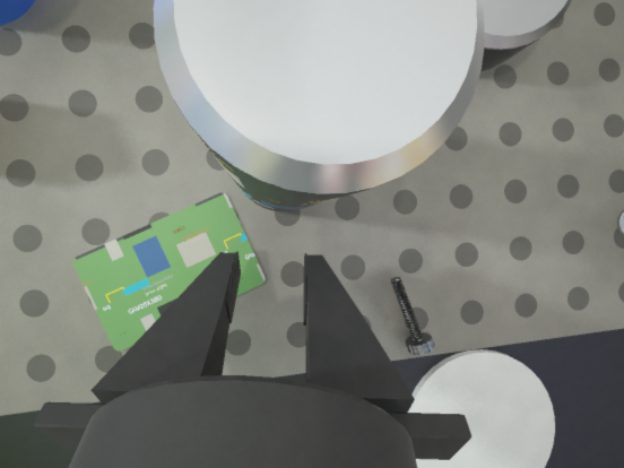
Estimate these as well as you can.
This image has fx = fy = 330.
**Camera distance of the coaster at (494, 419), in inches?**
7.9 in

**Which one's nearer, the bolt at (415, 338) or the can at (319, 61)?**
the can

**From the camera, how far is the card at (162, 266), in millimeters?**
173 mm

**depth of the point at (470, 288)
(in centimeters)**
19.9 cm

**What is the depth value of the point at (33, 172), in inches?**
6.4 in

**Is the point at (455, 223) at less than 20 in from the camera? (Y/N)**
Y

